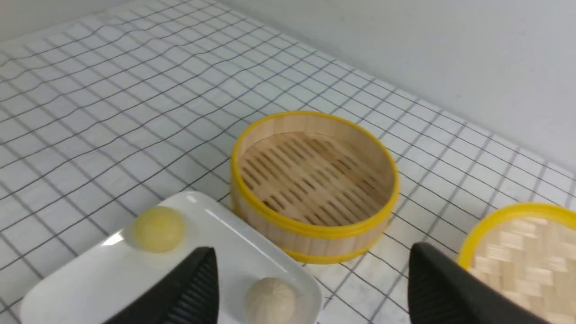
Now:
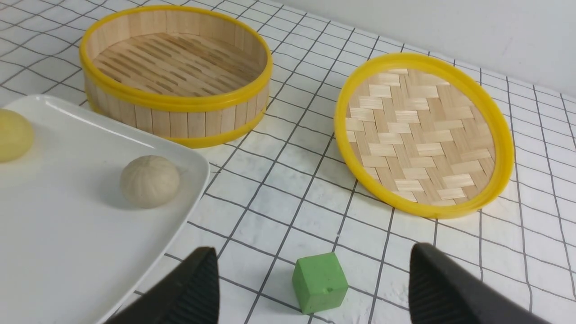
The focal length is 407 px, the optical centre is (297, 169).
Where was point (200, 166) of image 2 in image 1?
[315, 296]
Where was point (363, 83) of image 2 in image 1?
[495, 229]
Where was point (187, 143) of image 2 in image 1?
[306, 259]
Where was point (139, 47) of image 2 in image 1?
[279, 147]
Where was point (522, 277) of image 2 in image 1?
out of view
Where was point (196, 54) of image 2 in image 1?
[328, 159]
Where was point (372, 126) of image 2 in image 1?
[497, 281]
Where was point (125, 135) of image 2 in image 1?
[255, 243]
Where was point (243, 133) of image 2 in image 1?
[359, 254]
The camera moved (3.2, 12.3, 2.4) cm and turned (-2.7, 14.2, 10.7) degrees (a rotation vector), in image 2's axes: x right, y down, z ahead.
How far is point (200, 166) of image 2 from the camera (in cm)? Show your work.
Match in image 1: (315, 296)
Lens distortion: small
Corrected for the turn = (315, 296) rotated by (2.7, -14.2, -10.7) degrees = (236, 281)
Disparity in y = 281 − 166 = 115 px
Pixels from centre = 281 − 169 = 112 px
Depth = (focal length × move down − pixels from centre × move ahead) / disparity = (407 × 12.3 − 112 × 2.4) / 115 = (5006.1 − 268.8) / 115 = 4737.3 / 115 = 41.2 cm
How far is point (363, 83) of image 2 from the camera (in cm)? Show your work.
Match in image 1: (495, 229)
Lens distortion: small
Corrected for the turn = (495, 229) rotated by (2.7, -14.2, -10.7) degrees = (387, 180)
Disparity in y = 180 − 83 = 97 px
Pixels from centre = 180 − 169 = 11 px
Depth = (focal length × move down − pixels from centre × move ahead) / disparity = (407 × 12.3 − 11 × 2.4) / 97 = (5006.1 − 26.4) / 97 = 4979.7 / 97 = 51.3 cm
